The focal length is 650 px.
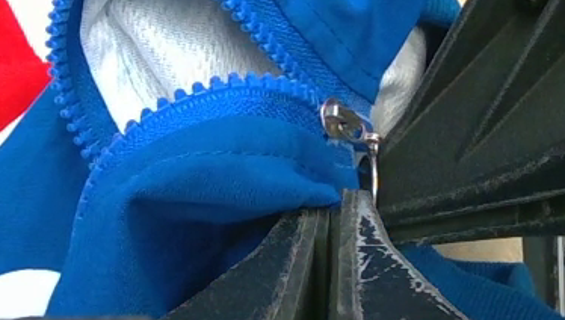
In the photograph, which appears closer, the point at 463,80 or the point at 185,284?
the point at 185,284

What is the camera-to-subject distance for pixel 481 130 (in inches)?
5.88

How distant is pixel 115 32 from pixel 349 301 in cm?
9.0

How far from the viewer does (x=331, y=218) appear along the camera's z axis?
0.12m

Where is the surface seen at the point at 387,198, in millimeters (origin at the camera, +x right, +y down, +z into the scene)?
(26, 9, 160)

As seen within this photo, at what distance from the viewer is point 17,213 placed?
0.523ft

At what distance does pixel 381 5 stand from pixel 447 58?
2.5 cm

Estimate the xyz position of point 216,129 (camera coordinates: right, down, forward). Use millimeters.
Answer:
(-12, -6, 120)

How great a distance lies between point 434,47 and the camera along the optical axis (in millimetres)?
182

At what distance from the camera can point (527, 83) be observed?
14.6 centimetres

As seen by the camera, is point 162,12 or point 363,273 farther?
point 162,12

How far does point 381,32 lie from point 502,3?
35mm

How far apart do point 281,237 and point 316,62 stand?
0.04 m

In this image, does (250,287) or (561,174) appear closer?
(250,287)

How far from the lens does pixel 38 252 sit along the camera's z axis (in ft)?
0.52

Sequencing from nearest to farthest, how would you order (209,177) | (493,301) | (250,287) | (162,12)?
(250,287) < (209,177) < (162,12) < (493,301)

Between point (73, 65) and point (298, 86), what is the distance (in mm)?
55

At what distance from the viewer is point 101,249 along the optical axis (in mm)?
117

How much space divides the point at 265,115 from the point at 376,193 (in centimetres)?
4.9

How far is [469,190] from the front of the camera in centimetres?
14.6

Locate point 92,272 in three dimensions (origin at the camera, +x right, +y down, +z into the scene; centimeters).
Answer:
(-3.2, 1.9, 11.8)

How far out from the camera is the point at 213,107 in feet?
0.40

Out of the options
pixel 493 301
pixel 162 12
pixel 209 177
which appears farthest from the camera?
pixel 493 301
